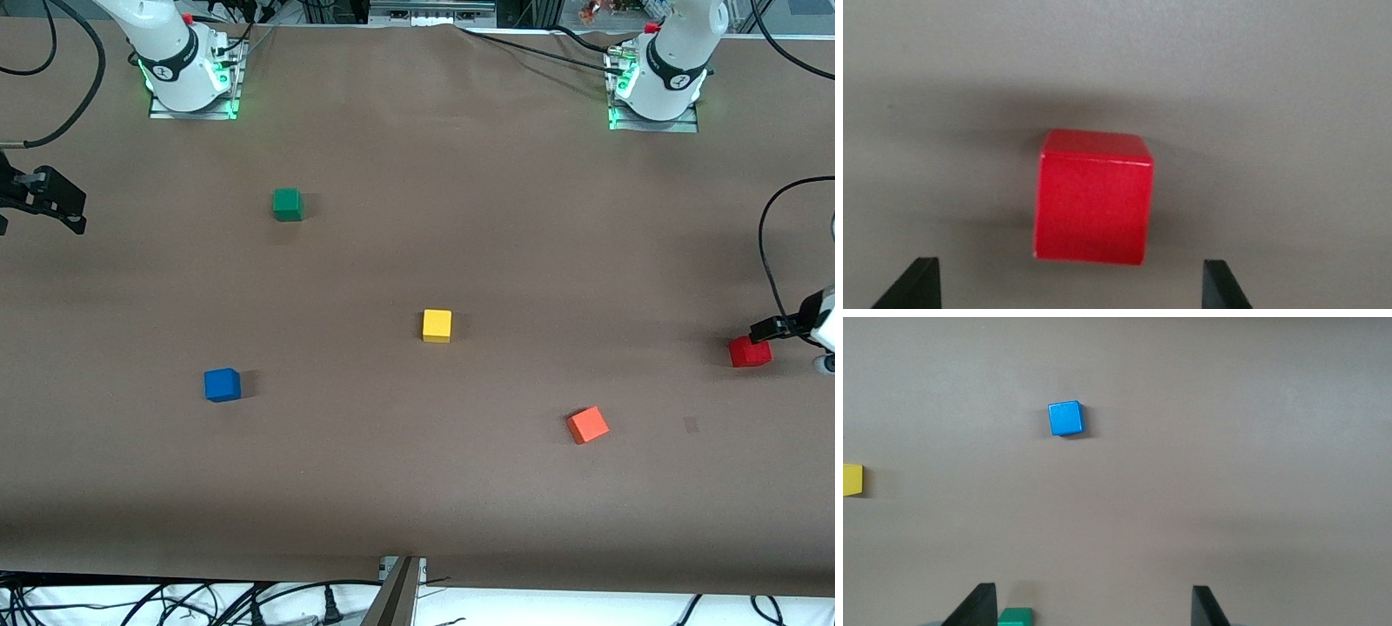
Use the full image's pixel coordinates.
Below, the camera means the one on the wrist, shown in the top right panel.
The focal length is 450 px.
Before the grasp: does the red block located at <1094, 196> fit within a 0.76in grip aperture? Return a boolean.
false
